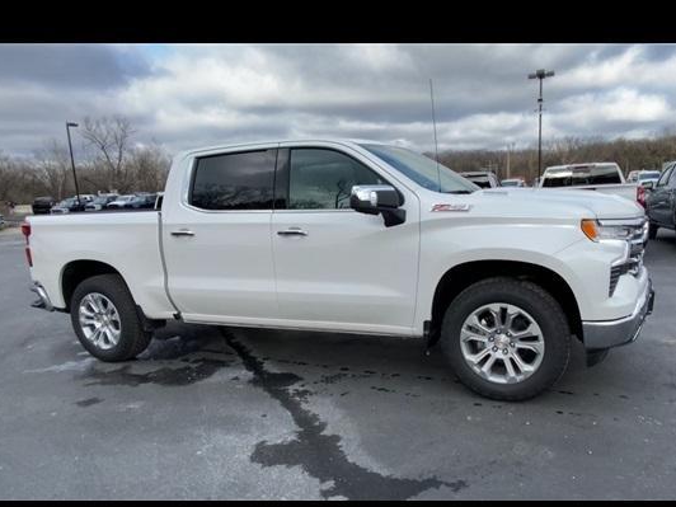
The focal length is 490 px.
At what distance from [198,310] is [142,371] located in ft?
2.70

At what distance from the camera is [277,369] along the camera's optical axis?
4.43 meters

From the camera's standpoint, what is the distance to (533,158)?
233 feet

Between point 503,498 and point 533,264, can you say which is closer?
point 503,498

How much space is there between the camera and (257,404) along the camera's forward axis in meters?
3.73

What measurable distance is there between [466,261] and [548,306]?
2.04ft

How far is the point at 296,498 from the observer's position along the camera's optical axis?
258 cm

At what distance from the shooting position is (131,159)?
64.4 meters

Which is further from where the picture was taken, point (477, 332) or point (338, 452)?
point (477, 332)

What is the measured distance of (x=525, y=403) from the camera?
11.5 ft

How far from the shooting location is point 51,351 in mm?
5375

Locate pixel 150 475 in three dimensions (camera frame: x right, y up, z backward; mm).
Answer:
(-1092, -1296, -2839)

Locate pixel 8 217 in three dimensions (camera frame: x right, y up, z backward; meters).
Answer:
(-29.21, 3.14, -44.04)

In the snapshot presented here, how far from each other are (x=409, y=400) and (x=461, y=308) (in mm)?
804

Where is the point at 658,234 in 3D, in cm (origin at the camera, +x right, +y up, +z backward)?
(889, 53, -1370)

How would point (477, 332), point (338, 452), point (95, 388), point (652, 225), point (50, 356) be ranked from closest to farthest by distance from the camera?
point (338, 452)
point (477, 332)
point (95, 388)
point (50, 356)
point (652, 225)

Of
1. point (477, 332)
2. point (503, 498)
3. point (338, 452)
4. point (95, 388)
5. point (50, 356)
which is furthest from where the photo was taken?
point (50, 356)

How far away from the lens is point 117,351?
4.71 m

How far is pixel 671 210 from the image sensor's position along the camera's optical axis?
10.2m

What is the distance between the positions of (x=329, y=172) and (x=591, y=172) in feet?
34.1

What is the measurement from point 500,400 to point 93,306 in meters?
3.80

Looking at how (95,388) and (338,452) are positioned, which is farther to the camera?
(95,388)

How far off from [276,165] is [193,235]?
927mm
